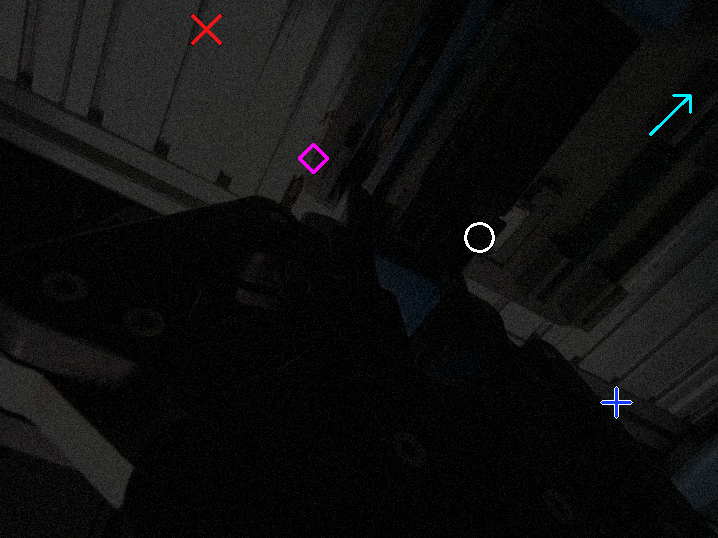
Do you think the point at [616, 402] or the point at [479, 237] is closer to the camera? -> the point at [479, 237]
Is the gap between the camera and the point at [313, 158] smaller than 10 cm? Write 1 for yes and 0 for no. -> 0
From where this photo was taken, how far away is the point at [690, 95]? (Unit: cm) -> ~22 cm
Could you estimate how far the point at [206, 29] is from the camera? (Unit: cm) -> ~23 cm
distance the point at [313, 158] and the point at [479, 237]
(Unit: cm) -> ~15 cm
